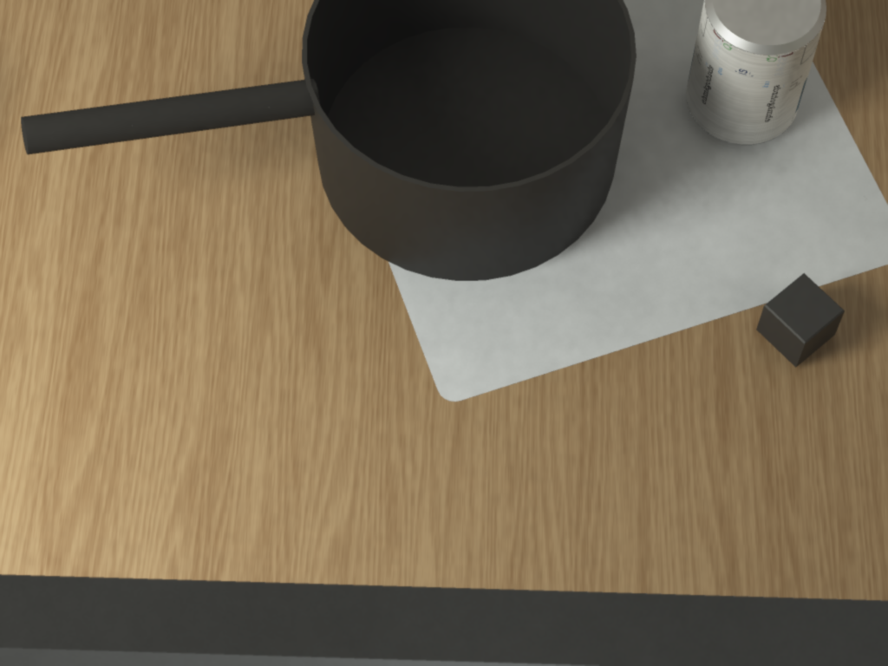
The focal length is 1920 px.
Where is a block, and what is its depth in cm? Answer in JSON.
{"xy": [799, 320], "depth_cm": 115.8}
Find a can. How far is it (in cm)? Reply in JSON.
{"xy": [752, 66], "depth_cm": 117.0}
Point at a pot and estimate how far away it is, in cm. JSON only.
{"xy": [431, 124], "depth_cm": 125.5}
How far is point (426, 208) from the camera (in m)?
1.129
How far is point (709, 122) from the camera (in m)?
1.242
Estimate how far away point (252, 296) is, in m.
1.204
